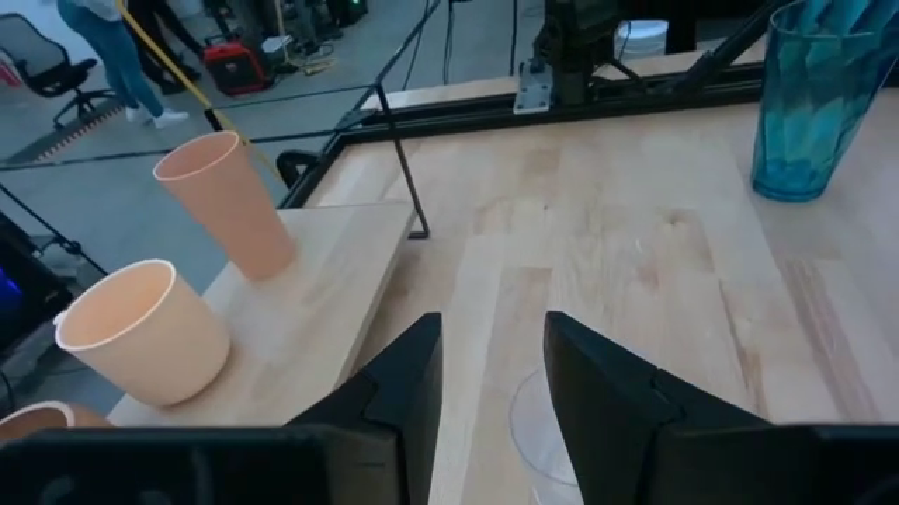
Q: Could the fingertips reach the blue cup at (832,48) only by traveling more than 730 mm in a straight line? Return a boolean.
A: False
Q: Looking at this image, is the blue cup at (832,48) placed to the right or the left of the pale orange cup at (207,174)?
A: Right
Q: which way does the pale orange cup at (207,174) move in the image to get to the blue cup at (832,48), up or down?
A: Up
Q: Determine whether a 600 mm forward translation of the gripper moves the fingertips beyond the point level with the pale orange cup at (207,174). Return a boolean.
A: True
